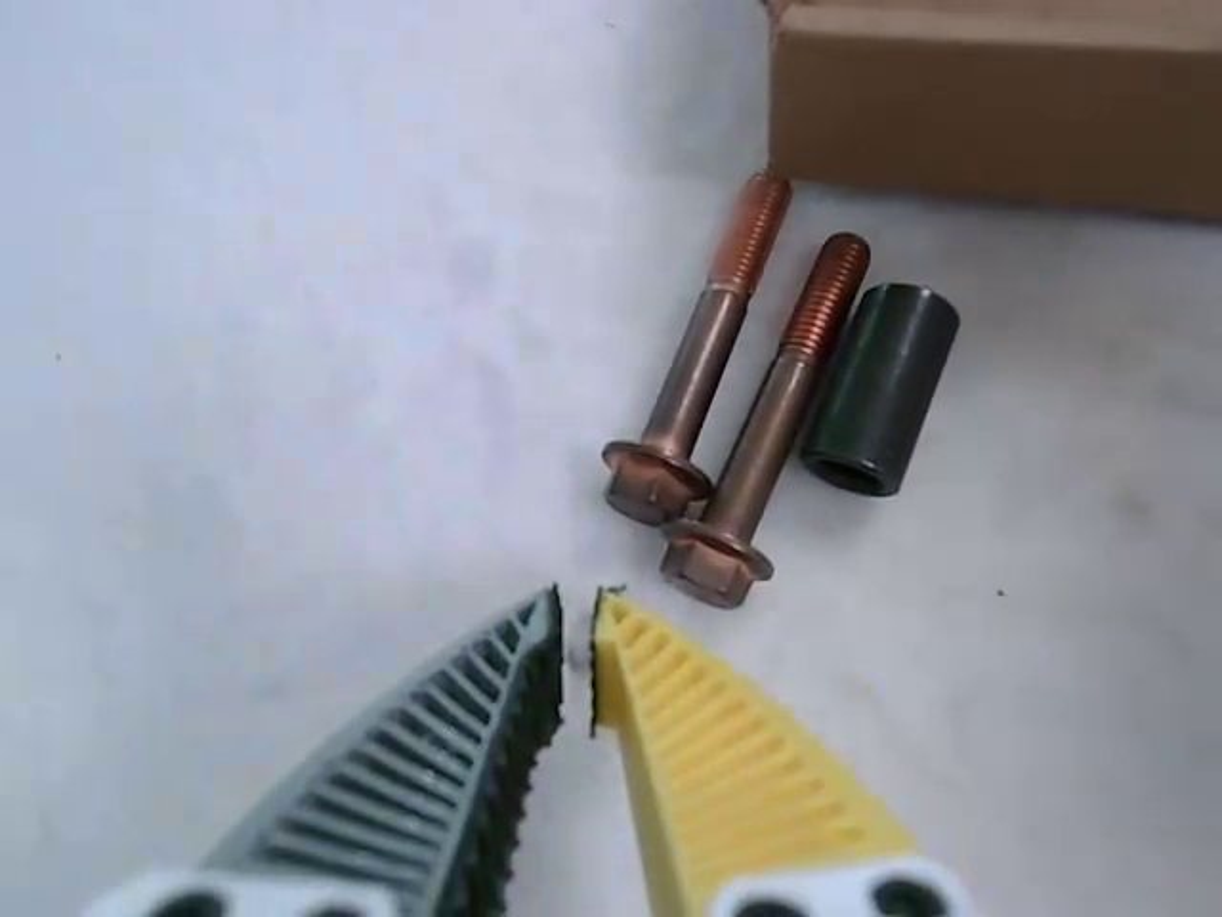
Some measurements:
(1) Along whichever side is longest, how long is the matt black sleeve (cm)?
Solution: 3.8 cm
(2) Determine whether the matt black sleeve is narrower than 4 cm.
Solution: yes
(3) In terms of distance to the camera, which is greater: the smooth white tabletop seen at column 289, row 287 or the matt black sleeve?
Solution: the smooth white tabletop
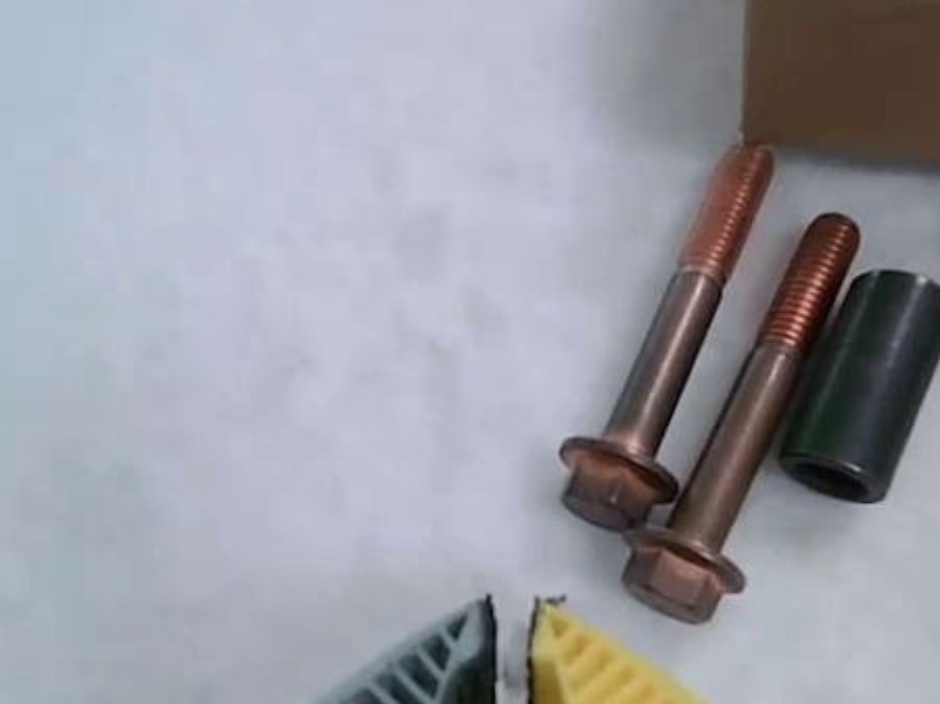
(4) Along whichever side is longest, how long is the black sleeve (cm)?
Solution: 3.7 cm
